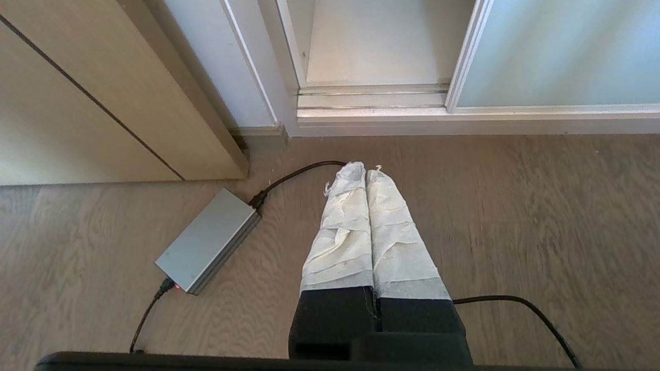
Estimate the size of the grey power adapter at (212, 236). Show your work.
Physical span: about 20.4 cm
Opposite edges: (173, 281), (244, 202)
Apparent span = sqrt((244 - 173)^2 + (281 - 202)^2) = 106 px
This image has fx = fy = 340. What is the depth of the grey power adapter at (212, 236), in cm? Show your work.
Depth = focal length * physical span / apparent span = 340 * 20.4 / 106 = 65.4 cm
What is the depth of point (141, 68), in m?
0.459
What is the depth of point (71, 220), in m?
0.804
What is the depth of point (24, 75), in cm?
47.6
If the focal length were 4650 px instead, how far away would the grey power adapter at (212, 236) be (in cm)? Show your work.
Depth = focal length * physical span / apparent span = 4650 * 20.4 / 106 = 894.9 cm
